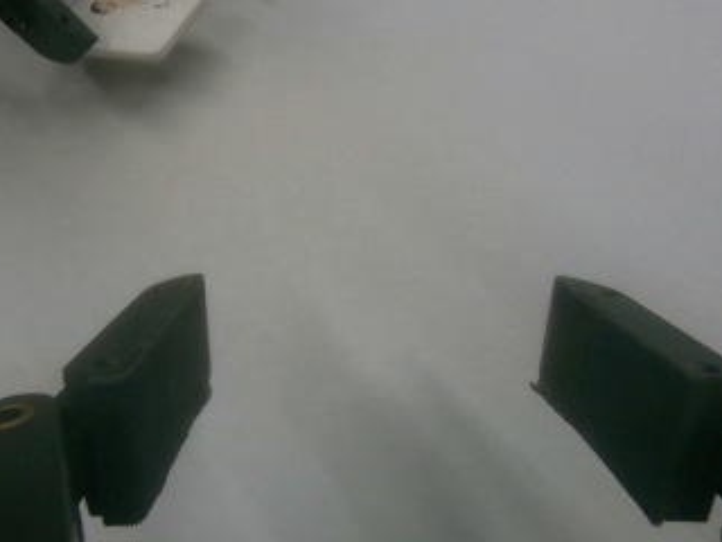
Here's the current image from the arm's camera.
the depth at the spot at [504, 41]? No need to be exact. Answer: about 23cm
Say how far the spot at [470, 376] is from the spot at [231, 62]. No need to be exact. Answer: about 17cm
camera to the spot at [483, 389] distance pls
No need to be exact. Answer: about 14cm
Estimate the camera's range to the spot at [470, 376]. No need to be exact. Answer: about 15cm
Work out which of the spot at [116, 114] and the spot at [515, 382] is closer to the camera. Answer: the spot at [515, 382]
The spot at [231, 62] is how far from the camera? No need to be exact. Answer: about 22cm
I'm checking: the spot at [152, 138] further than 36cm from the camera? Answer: no
